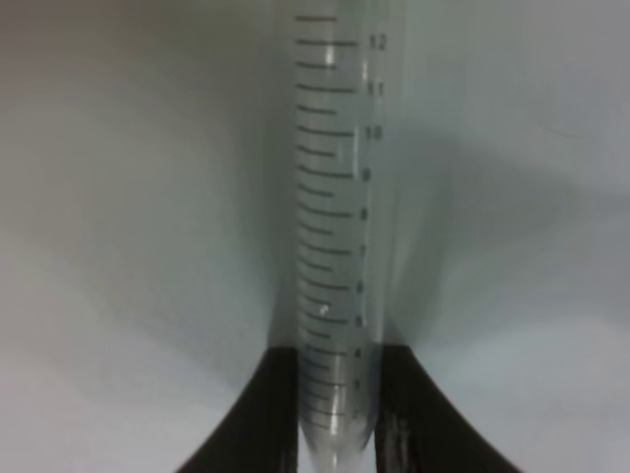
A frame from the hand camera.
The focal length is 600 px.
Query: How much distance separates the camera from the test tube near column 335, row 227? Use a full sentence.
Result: Looking through the camera, the test tube near column 335, row 227 is about 9.9 cm away.
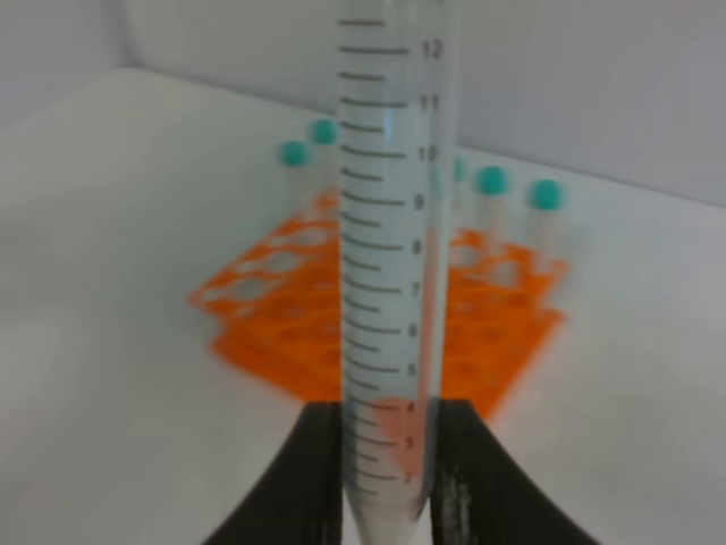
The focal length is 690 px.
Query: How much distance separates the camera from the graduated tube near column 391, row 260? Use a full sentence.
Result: Looking through the camera, the graduated tube near column 391, row 260 is about 9.8 cm away.
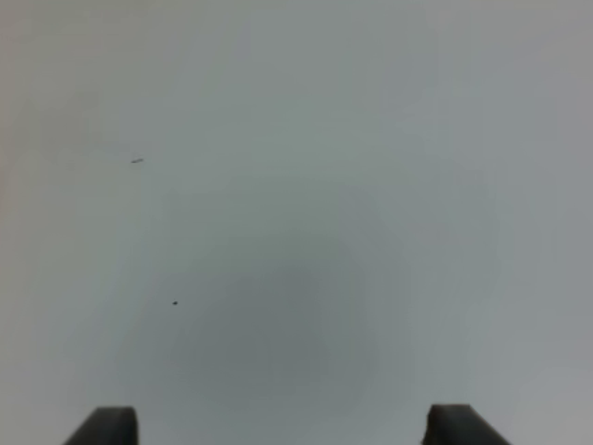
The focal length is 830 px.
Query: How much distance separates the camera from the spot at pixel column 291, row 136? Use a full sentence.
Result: Looking through the camera, the spot at pixel column 291, row 136 is about 55.5 cm away.
